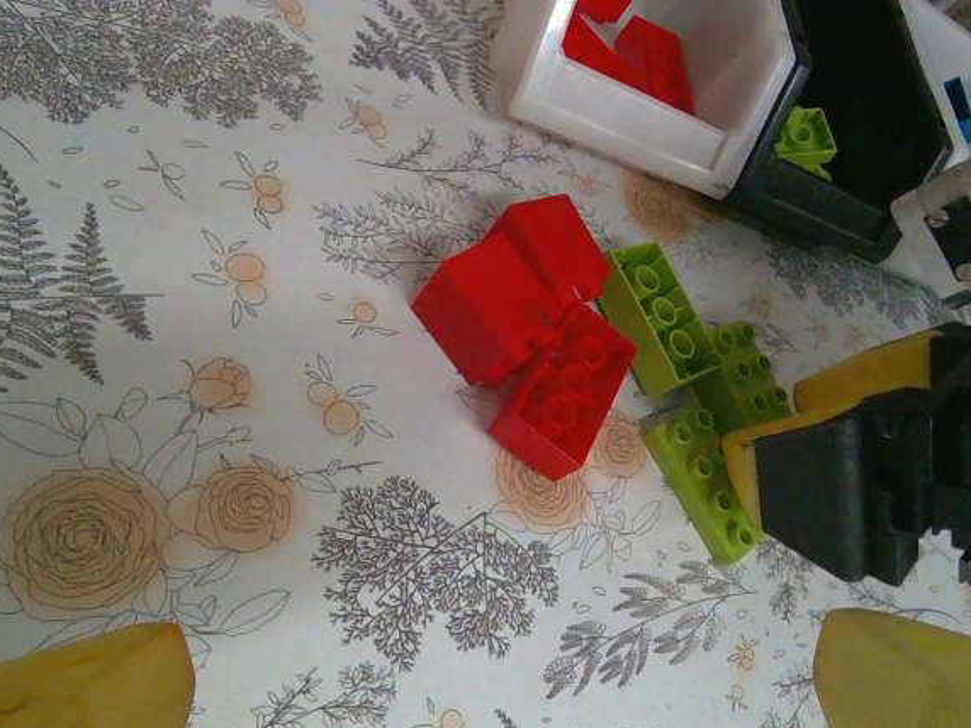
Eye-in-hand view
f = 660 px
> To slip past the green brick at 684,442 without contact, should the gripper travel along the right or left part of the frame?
Left
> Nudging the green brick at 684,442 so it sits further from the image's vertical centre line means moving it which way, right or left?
Right
